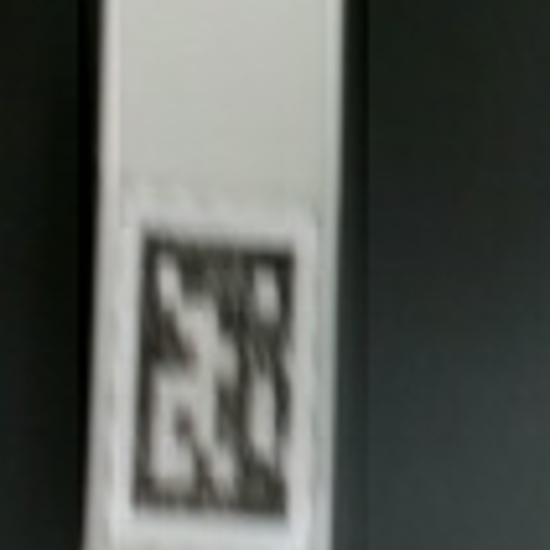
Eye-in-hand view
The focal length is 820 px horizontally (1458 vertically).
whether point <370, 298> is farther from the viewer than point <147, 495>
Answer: Yep.
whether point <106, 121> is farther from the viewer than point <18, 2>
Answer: Nope.
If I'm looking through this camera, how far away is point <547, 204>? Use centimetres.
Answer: Around 14.0 centimeters.
